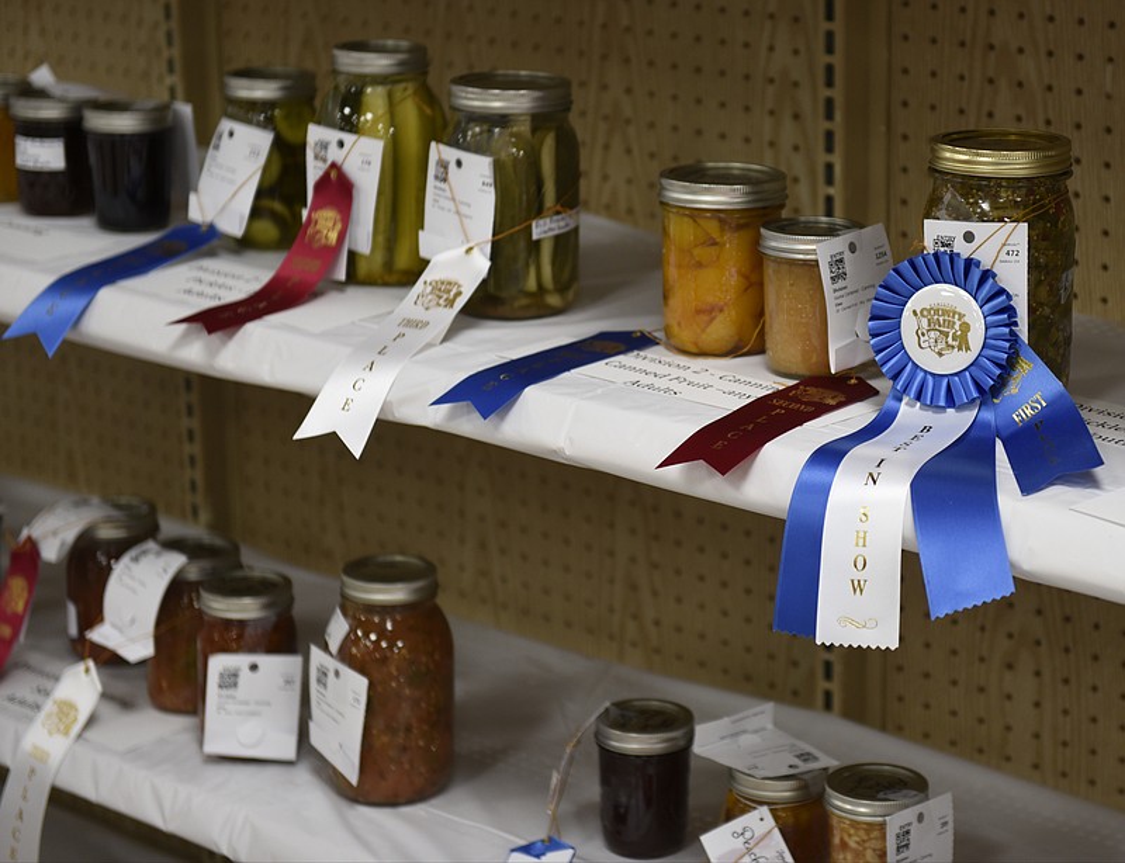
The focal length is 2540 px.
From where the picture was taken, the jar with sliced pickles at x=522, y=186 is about 1.90 meters away.
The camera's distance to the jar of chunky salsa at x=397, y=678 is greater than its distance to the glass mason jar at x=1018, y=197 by 0.38 meters.
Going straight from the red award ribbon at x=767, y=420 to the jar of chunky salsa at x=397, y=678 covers 0.48 meters.
